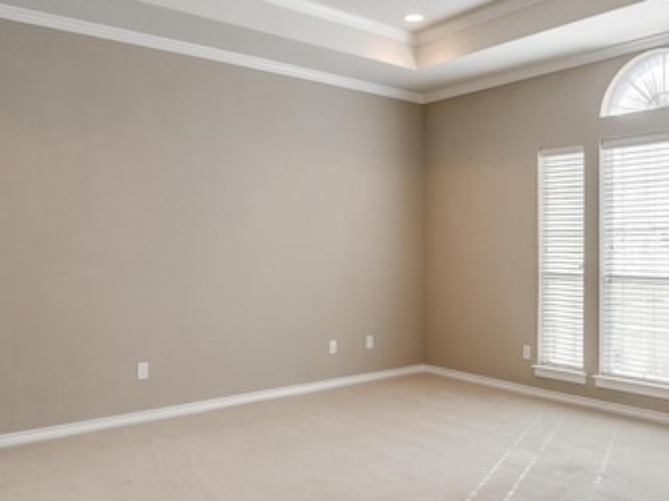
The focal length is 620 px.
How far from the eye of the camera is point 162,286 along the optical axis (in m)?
5.05

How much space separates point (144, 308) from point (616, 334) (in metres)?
3.68

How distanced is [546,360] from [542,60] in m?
2.60

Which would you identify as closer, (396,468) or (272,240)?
(396,468)

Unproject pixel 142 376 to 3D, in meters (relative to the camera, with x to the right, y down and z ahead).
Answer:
(-1.40, 0.95, 4.97)

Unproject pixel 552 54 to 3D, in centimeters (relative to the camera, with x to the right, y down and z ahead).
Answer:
(179, -161, 490)

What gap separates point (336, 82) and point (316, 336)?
2357 mm

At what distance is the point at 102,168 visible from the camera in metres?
4.82

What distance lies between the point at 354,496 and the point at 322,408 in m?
1.84

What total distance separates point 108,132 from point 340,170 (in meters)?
2.01

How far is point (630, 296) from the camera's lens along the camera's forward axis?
4.63 m

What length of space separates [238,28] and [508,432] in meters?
3.48

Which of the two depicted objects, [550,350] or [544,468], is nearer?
[544,468]

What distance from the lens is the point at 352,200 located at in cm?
603

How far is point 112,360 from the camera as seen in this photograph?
4.86 meters

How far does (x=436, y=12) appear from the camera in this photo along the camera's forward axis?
493 cm

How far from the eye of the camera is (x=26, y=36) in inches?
179

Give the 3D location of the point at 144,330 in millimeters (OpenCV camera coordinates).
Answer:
(-1391, 604, 4983)

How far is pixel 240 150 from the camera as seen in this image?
5393 millimetres

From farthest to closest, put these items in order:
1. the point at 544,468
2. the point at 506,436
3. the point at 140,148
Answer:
1. the point at 140,148
2. the point at 506,436
3. the point at 544,468

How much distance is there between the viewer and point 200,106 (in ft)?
17.1

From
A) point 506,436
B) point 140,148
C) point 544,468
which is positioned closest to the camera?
point 544,468

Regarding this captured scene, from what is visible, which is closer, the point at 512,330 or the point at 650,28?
the point at 650,28
